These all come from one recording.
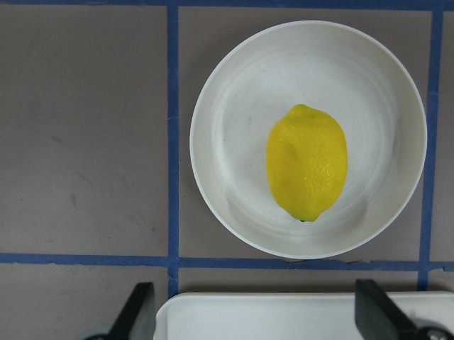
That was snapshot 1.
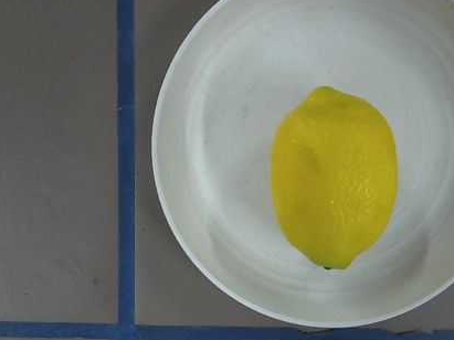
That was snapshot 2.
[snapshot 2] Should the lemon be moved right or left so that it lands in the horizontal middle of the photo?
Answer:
left
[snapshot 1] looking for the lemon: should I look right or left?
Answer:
right
